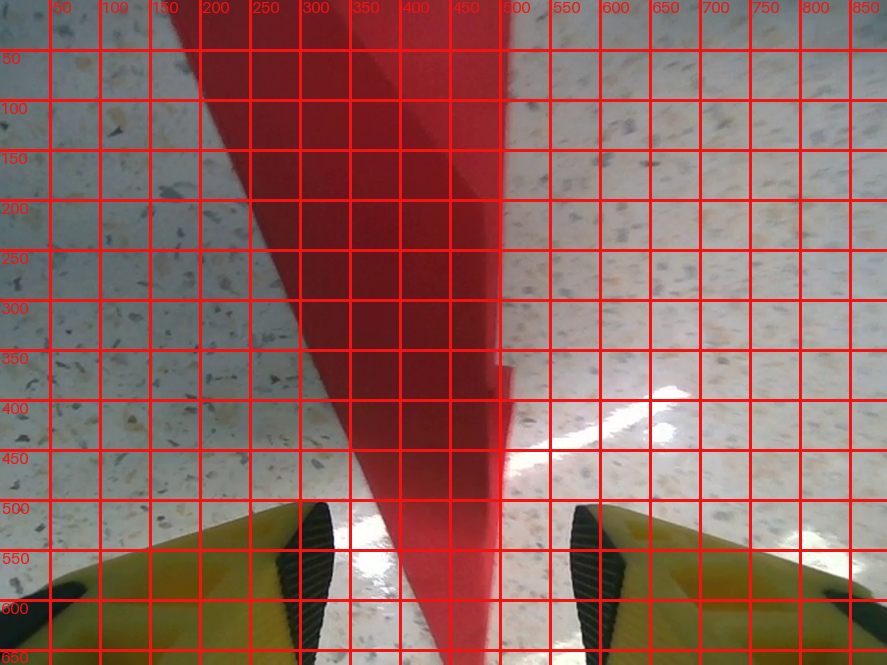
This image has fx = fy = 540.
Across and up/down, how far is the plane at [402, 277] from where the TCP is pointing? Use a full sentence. Before approaching the plane at [402, 277], the arm must first move 1.2 cm left and 2.8 cm up.
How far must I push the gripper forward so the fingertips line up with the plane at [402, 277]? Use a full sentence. Looking down the gripper's axis, the fingertips are behind the plane at [402, 277] by 4.8 cm.
